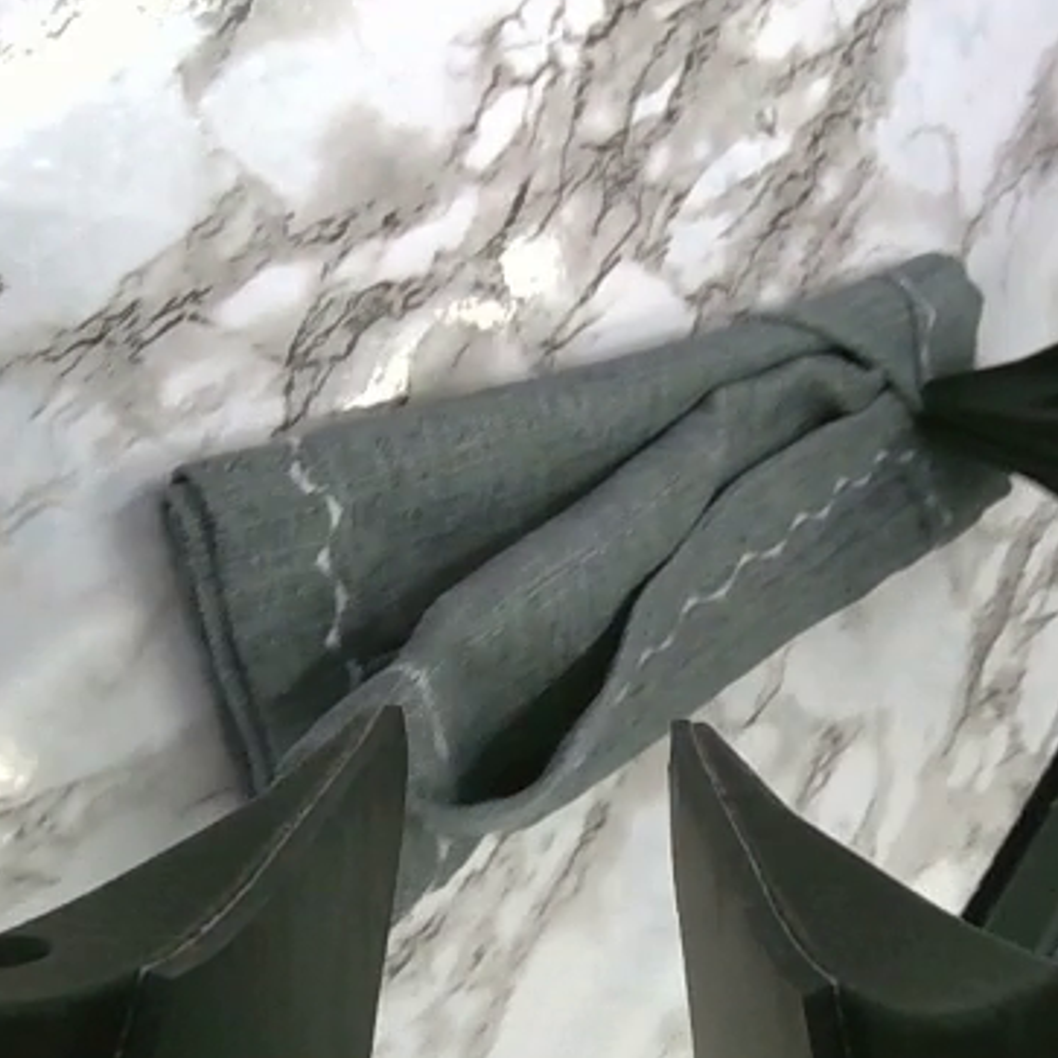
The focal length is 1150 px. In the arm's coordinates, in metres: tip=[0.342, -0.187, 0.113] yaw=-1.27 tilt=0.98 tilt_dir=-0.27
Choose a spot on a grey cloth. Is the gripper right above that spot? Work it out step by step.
Grey cloth: pixel (537, 566)
Where the gripper would land: (282, 673)
Gap right in the picture: about 0.045 m
Gap up in the picture: about 0.017 m
Picture right, in the arm's axes = (cos(yaw), sin(yaw)) = (cos(-1.27), sin(-1.27)) = (0.296, -0.955)
Picture up, in the arm's axes = (-sin(yaw), cos(yaw)) = (0.955, 0.296)
Move = gap right * picture right + gap up * picture up = 0.045 * (0.296, -0.955) + 0.017 * (0.955, 0.296) = (0.030, -0.038) m
Goal = tip + move = (0.342, -0.187) + (0.030, -0.038) = (0.372, -0.225) m
Distance to move = sqrt(0.030^2 + (-0.038)^2) = 0.048 m
Lined up (within 0.02 m)? 0.048 >= 0.02, so no
